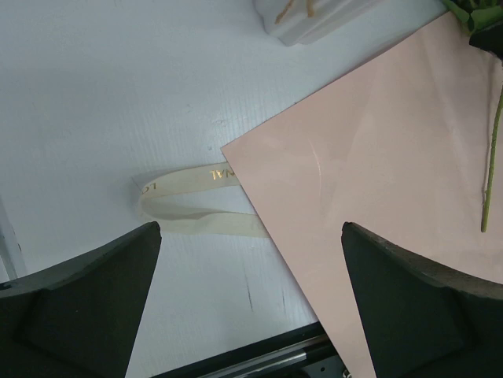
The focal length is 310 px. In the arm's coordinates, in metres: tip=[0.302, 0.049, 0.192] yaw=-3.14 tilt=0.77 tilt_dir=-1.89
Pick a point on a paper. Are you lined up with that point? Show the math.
Paper: at (381, 151)
Going straight down, the gripper lands at: (201, 183)
Gap right in the image ≈ 0.211 m
Gap up in the image ≈ 0.031 m
Image right, in the arm's axes = (cos(yaw), sin(yaw)) = (cos(-3.14), sin(-3.14)) = (-1.000, -0.002)
Image up, in the arm's axes = (-sin(yaw), cos(yaw)) = (0.002, -1.000)
Move = gap right × image right + gap up × image up = 0.211 × (-1.000, -0.002) + 0.031 × (0.002, -1.000) = (-0.211, -0.031) m
Target = tip + move = (0.302, 0.049) + (-0.211, -0.031) = (0.091, 0.018) m
Length of the move = √((-0.211)² + (-0.031)²) = 0.213 m
Lined up (within 0.02 m)? 0.213 ≥ 0.02, so no
